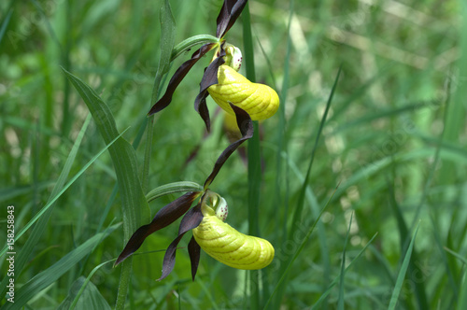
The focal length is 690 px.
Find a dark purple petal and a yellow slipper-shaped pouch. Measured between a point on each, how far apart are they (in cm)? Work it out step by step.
Dark purple petal: pixel (158, 223), depth: about 29.4 cm
Yellow slipper-shaped pouch: pixel (231, 242), depth: about 29.7 cm
Offset in the image plane: about 3.2 cm
Depth offset = 29.7 - 29.4 = 0.3 cm
Distance = sqrt(offset in the image plane^2 + depth offset^2) = sqrt(3.2^2 + 0.3^2) = 3.2 cm
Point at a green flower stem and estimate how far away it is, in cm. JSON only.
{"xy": [191, 44], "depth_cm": 29.3}
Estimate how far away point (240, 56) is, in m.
0.321
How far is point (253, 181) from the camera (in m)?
0.334
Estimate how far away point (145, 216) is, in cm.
29.5
